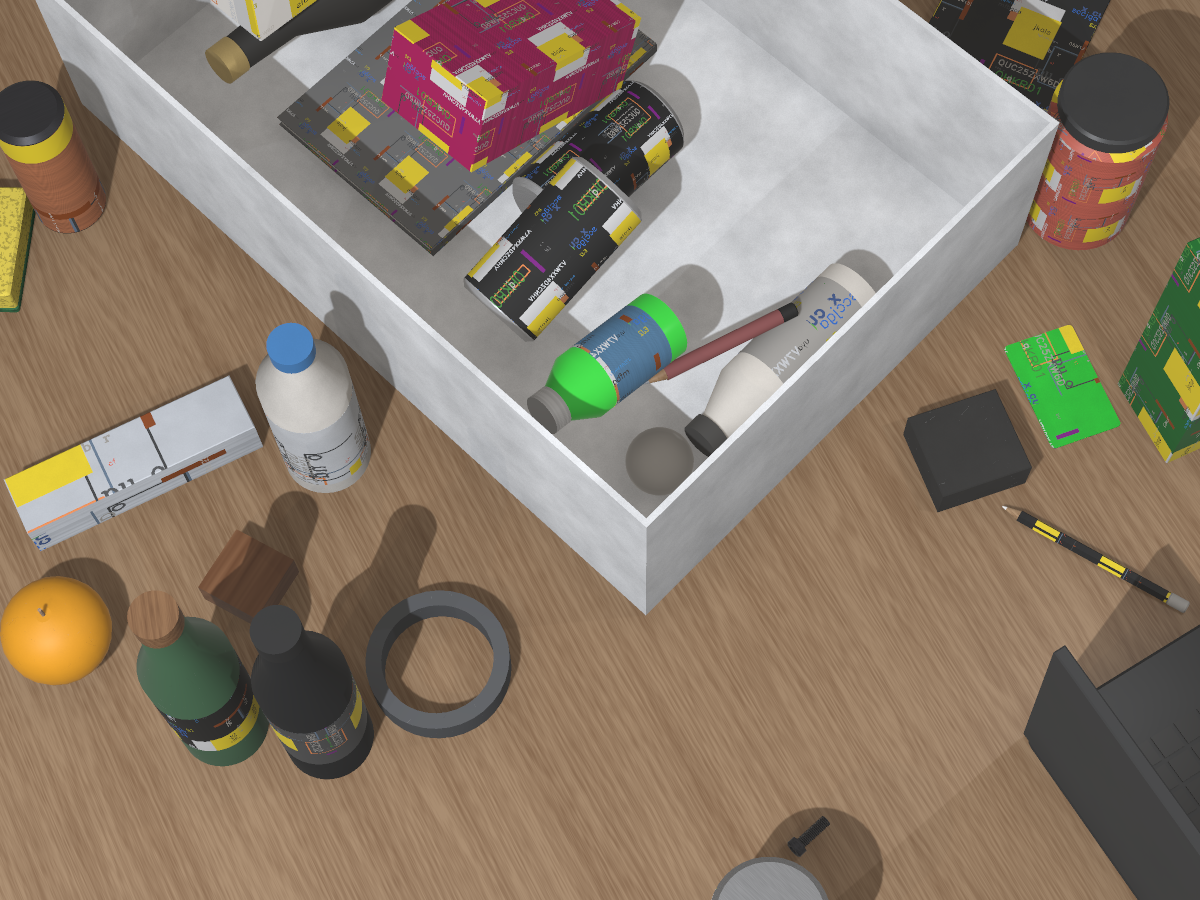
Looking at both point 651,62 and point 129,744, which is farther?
point 651,62

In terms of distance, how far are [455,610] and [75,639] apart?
253 mm

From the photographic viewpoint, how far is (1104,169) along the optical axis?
1.456m

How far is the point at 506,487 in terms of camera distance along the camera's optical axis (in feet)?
4.921

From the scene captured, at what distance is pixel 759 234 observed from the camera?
1.576 m

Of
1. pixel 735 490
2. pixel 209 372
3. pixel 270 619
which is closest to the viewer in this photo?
pixel 270 619

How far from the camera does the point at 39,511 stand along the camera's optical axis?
146.3cm

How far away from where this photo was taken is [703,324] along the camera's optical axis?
1.547 metres

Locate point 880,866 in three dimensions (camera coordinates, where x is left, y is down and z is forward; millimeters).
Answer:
(-184, 274, 1394)

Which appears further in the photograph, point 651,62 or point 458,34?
point 651,62

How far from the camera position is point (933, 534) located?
4.868 feet

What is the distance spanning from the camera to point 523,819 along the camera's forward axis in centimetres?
141.0

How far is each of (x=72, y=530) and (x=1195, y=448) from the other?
0.793 meters

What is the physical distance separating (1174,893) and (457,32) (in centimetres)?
73.2

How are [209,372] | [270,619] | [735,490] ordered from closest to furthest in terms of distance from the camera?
[270,619] < [735,490] < [209,372]

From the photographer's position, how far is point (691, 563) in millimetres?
1464

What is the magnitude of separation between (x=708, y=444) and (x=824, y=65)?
1.049 ft

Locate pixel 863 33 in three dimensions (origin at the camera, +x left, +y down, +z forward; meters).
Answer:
(-0.188, -0.297, 1.512)

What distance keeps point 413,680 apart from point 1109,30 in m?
0.738

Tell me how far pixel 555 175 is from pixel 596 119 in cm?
5.7

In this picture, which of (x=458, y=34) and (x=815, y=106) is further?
(x=815, y=106)

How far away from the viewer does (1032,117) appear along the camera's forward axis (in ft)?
4.681

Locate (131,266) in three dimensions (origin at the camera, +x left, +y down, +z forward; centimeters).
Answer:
(34.9, -13.7, 157.8)
